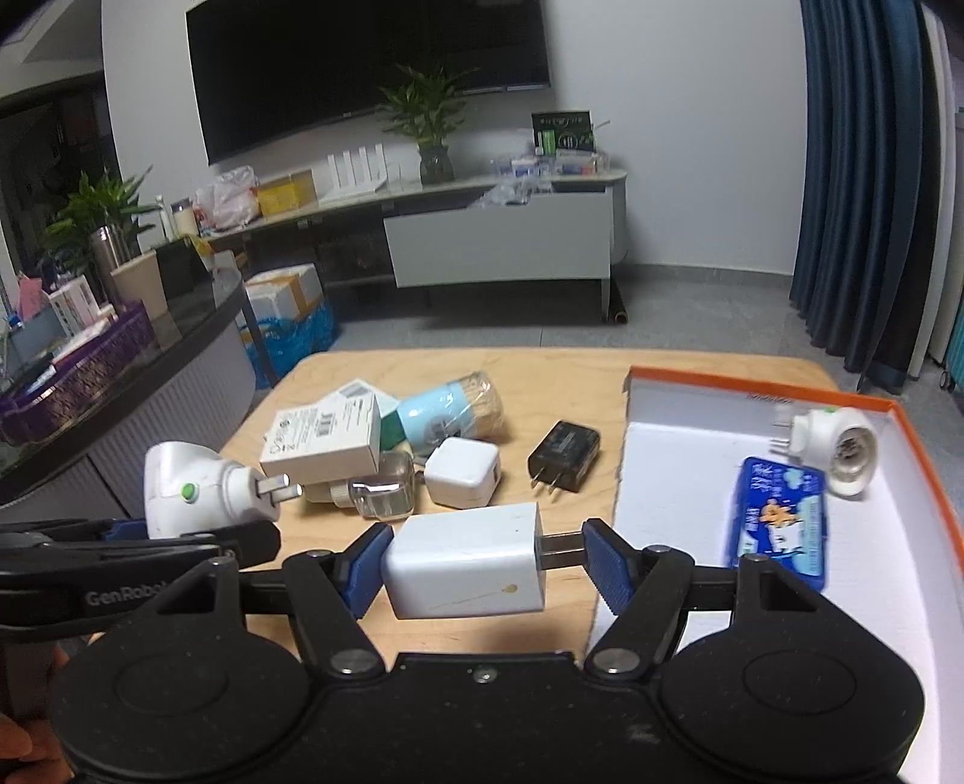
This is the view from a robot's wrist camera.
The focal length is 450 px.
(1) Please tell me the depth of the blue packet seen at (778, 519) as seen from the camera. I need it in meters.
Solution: 0.206
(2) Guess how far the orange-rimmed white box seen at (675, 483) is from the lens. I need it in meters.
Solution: 0.283
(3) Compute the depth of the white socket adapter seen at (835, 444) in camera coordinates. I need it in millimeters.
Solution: 231
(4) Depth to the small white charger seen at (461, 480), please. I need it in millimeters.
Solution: 276
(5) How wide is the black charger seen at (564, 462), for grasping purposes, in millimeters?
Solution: 37
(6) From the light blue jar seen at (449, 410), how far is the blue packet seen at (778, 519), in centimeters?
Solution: 22.4
